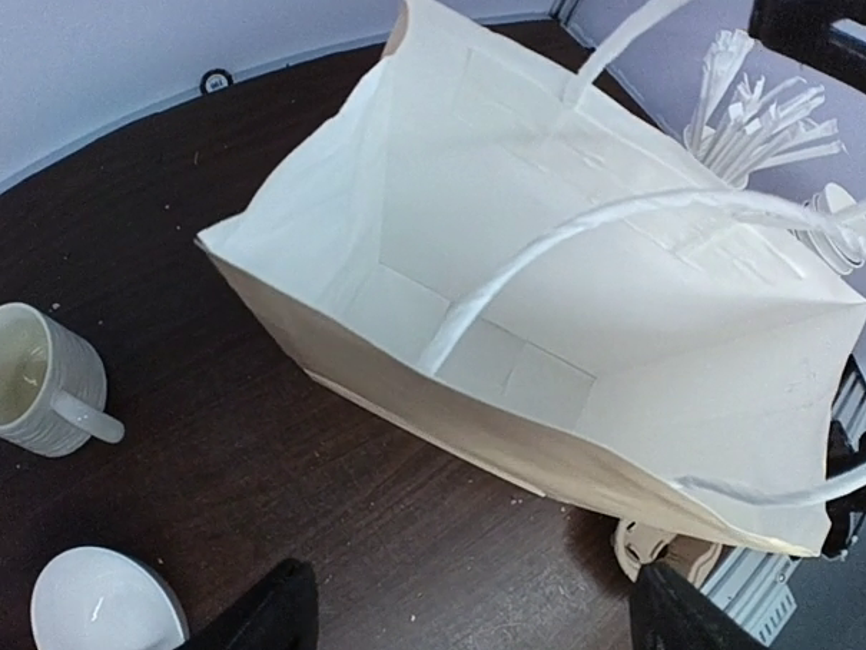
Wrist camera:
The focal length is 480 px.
[request] If this photo were printed as a transparency, would the cream mug appear on the right or left when viewed face-down?
[reply] Right
[request] Say someone nudges the cream mug straight toward the middle of the picture. Would it slide left or right?
[reply] Right
